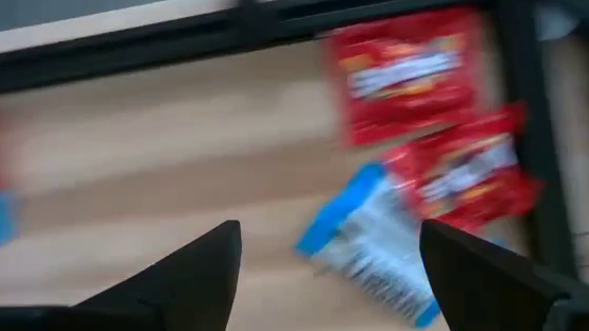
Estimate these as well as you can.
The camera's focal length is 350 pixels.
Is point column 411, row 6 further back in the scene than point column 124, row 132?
No

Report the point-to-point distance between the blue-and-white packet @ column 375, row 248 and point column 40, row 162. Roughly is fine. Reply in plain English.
They're about 23 centimetres apart.

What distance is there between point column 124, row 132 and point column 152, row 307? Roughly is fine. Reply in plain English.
approx 20 centimetres

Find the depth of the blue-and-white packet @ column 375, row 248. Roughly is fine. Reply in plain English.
About 20 centimetres from the camera.

